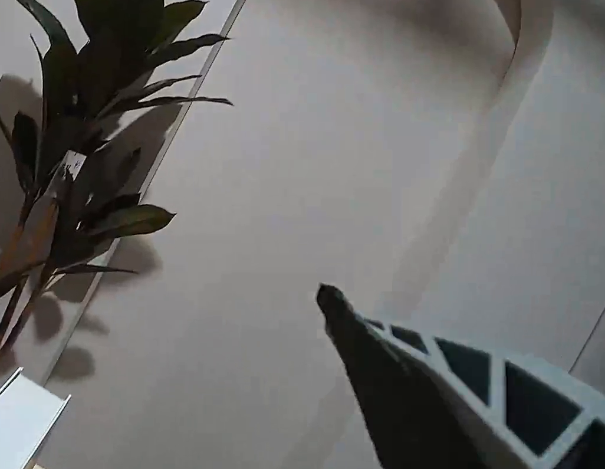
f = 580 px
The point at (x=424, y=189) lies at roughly 1.80 metres from the camera.
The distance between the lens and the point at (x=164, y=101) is 1.32 metres.
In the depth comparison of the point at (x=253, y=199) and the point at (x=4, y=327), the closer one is the point at (x=4, y=327).
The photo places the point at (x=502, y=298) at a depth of 1.68 metres.
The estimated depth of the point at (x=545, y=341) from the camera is 1.72 metres.
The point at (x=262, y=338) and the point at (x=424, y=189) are 0.66 metres apart.
